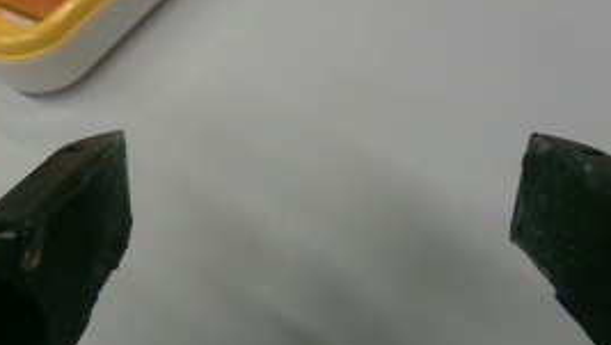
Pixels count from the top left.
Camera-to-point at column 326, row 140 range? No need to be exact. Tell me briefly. Depth: 8 inches.
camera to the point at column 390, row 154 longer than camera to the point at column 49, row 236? Yes
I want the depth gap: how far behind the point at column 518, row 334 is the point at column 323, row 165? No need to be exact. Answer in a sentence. That's about 1 inch.
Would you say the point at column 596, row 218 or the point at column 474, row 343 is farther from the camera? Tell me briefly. Probably the point at column 474, row 343.
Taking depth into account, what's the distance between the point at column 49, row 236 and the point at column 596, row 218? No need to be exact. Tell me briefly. 3 inches
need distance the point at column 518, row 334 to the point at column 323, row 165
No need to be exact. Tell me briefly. roughly 3 inches
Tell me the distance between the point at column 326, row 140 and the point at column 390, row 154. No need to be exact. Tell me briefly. ~1 inch
